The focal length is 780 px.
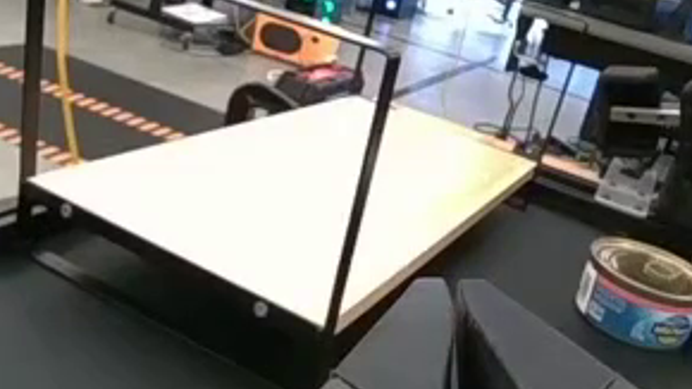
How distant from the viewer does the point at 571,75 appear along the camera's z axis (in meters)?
1.14

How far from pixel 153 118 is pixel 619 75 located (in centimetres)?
279.2

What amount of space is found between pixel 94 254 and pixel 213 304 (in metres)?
0.08

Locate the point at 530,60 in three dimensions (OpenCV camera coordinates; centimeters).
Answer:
(27.6, -19.9, 114.1)

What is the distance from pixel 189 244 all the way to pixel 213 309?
0.130 feet

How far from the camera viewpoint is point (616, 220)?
0.71 m

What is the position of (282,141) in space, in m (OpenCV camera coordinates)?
(-0.046, -0.039, 0.582)

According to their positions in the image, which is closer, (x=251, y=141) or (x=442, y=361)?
(x=442, y=361)

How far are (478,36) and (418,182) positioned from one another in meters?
4.26

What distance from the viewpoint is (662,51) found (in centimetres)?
100.4

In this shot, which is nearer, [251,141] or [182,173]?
[182,173]

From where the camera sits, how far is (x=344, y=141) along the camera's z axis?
61.3 cm

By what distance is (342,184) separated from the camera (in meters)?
0.53

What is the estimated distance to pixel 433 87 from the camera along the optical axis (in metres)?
4.16

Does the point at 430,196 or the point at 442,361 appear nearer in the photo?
the point at 442,361

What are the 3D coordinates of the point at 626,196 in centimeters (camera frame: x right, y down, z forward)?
(27.0, 0.2, 73.4)

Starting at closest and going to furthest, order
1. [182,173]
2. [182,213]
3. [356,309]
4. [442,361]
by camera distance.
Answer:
[442,361]
[356,309]
[182,213]
[182,173]

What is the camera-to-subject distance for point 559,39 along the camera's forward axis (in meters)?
1.08

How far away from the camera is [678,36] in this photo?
104.4cm

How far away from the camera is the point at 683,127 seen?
1.608 feet

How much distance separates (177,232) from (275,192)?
96 mm

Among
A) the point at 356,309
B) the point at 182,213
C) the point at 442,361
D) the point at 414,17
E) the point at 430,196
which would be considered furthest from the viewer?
the point at 414,17
